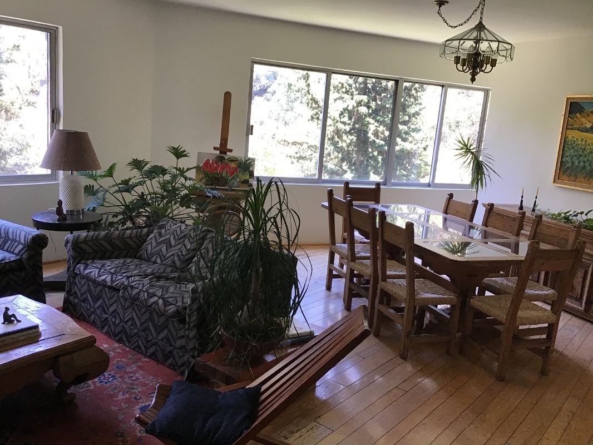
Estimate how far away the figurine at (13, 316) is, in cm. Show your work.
Endpoints: (3, 320), (21, 320)
Actual span ≈ 9.1 cm
Span in the image = 21 − 3 = 18 px
Focal length ≈ 530 px
Depth = focal length × actual span / span in the image = 530 × 9.1 / 18 = 267.9 cm
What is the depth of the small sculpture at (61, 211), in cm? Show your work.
Endpoints: (59, 199), (63, 220)
Actual span ≈ 19.5 cm
Span in the image = √((63 − 59)² + (220 − 199)²) = 21 px
Depth = focal length × actual span / span in the image = 530 × 19.5 / 21 = 492.1 cm
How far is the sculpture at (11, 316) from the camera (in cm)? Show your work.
Endpoints: (3, 320), (21, 320)
Actual span ≈ 9.1 cm
Span in the image = 21 − 3 = 18 px
Depth = focal length × actual span / span in the image = 530 × 9.1 / 18 = 267.9 cm
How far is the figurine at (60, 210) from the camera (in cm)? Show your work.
Endpoints: (59, 199), (64, 220)
Actual span ≈ 19.3 cm
Span in the image = √((64 − 59)² + (220 − 199)²) = 22 px
Depth = focal length × actual span / span in the image = 530 × 19.3 / 22 = 465.0 cm
